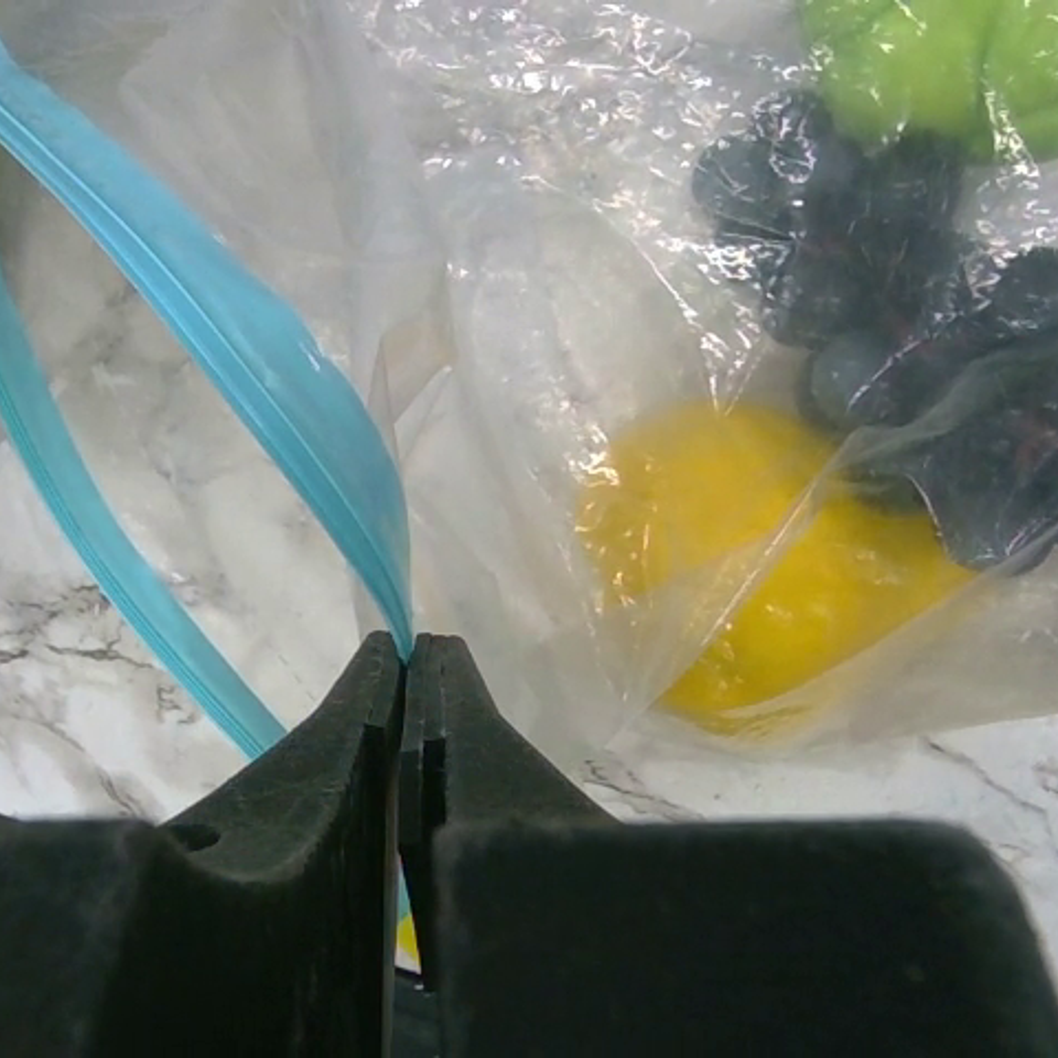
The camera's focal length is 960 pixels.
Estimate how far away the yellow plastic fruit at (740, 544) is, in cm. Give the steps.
Real span ~ 7.4 cm
Opposite edges: (639, 423), (838, 662)
Apparent span = sqrt((838 - 639)**2 + (662 - 423)**2) = 311 px
Distance from the camera = focal length * real span / apparent span = 960 * 7.4 / 311 = 22.8 cm
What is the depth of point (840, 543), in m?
0.203
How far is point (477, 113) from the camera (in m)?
0.251
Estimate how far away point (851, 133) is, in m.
0.198
